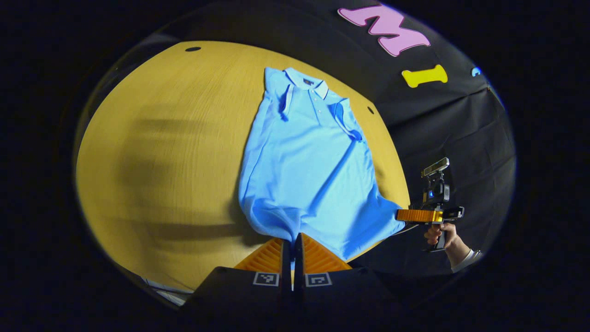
distance the spot at column 307, row 218 to the light blue polo shirt @ column 306, row 161 - 111 mm.
real distance the spot at column 258, row 255 to the spot at column 347, row 240 - 215 mm.
the spot at column 285, row 130 distance from the spot at column 193, row 84 - 223 mm.
the light blue polo shirt @ column 306, row 161 camera distance - 260 mm.
closest between the spot at column 258, row 255 and the spot at column 193, row 84 - The spot at column 258, row 255.
depth diff the spot at column 335, row 70 - the spot at column 307, row 218 - 263 mm.
